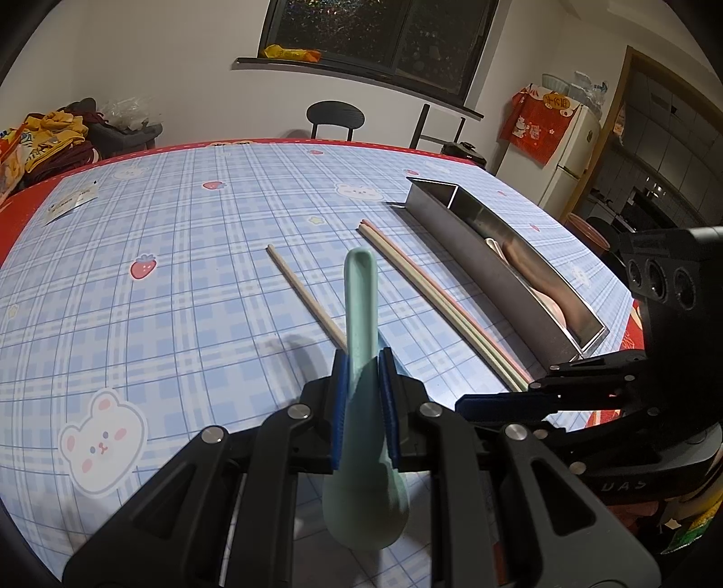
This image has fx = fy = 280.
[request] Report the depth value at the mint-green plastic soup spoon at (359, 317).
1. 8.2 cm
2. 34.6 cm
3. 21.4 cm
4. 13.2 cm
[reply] 4. 13.2 cm
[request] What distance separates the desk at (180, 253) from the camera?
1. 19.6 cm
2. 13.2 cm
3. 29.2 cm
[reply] 1. 19.6 cm
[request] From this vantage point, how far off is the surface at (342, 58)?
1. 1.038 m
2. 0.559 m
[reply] 1. 1.038 m
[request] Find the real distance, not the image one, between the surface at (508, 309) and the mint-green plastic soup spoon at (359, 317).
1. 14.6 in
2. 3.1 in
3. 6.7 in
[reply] 3. 6.7 in
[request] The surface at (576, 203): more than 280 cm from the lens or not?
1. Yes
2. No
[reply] 2. No
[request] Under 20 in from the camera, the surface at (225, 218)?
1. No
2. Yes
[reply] 2. Yes
